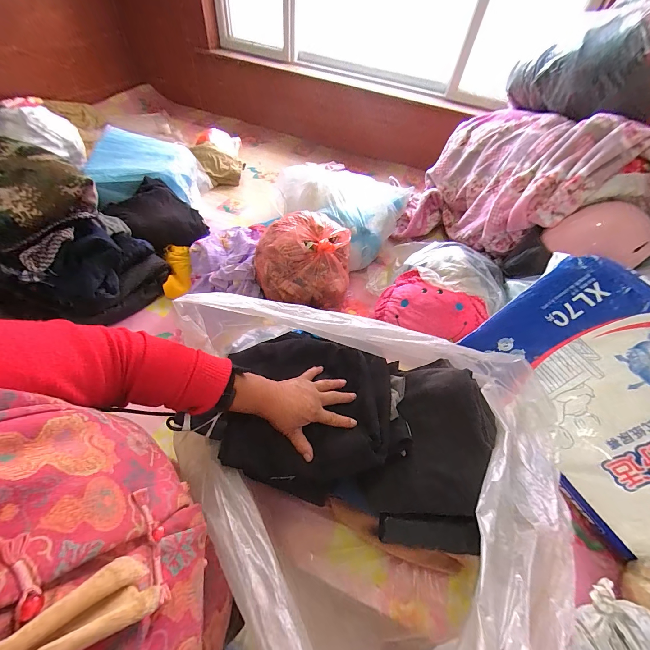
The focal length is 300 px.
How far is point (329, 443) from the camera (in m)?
0.467
